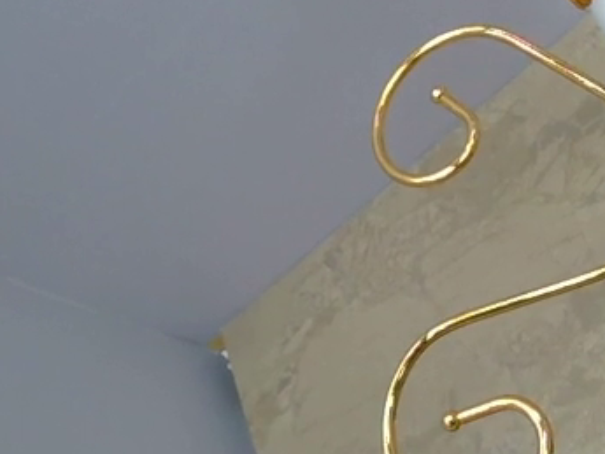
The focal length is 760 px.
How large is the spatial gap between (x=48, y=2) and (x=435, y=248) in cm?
33.2

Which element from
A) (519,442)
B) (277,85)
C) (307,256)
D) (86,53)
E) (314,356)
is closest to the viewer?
(519,442)

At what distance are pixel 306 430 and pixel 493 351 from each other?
0.196 meters

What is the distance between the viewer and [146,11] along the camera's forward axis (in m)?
0.577

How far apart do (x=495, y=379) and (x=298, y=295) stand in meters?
0.240

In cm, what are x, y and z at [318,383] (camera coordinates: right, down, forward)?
(1.5, 14.0, 68.7)

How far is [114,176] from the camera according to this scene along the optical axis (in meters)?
0.664

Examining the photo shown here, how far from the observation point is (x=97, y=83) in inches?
23.89

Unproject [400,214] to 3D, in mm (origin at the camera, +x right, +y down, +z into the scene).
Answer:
(91, -11, 696)

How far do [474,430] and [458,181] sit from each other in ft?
0.729

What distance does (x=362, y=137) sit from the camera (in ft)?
2.276

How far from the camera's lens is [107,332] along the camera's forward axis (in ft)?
2.378

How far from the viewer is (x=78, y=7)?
1.857 feet

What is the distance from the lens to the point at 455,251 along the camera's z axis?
638 mm

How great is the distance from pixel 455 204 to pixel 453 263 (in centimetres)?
5.7

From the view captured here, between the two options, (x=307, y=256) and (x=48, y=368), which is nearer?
(x=48, y=368)

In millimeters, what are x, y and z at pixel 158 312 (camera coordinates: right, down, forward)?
(-134, 85, 779)

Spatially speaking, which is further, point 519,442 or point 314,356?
point 314,356

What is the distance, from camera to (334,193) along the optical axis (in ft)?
2.401

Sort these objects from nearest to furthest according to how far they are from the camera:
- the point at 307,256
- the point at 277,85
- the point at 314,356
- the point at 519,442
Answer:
the point at 519,442 < the point at 277,85 < the point at 314,356 < the point at 307,256

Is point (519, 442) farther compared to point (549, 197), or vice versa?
point (549, 197)

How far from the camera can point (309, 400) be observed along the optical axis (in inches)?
27.03

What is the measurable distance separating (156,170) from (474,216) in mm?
264
